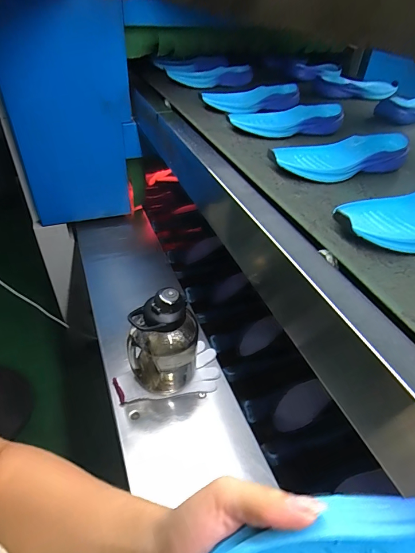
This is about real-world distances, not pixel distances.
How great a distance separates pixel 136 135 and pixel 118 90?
13.8cm

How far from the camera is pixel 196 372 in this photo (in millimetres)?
735

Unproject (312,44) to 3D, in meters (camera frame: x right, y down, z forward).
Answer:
(0.325, -0.717, 1.072)

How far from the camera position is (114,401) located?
68.7cm

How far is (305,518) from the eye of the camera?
16.4 cm

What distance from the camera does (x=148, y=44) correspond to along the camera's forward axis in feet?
2.792

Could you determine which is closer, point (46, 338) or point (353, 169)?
point (353, 169)

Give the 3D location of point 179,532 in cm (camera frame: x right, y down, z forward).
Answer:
(-1.6, 14.1, 19.1)

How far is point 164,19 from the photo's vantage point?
2.429 feet

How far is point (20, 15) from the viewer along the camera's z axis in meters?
0.672

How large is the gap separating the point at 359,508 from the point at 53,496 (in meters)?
0.210

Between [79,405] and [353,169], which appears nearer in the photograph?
[353,169]

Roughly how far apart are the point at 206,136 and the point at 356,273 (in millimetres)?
435

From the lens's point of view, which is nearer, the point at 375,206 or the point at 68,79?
the point at 375,206

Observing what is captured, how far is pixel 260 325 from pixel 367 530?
2.318 feet

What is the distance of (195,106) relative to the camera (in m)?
0.797

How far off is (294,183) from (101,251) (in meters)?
0.637

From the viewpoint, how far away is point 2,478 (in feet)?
0.868

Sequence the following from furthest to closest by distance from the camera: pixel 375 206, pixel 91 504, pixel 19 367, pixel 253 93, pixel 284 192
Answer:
1. pixel 19 367
2. pixel 253 93
3. pixel 284 192
4. pixel 375 206
5. pixel 91 504

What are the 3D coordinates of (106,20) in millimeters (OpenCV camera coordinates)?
(-220, -561, 759)

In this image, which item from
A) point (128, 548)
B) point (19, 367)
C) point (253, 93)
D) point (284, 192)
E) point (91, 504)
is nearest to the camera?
point (128, 548)

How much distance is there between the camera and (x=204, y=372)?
738 millimetres

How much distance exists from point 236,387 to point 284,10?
94.7cm
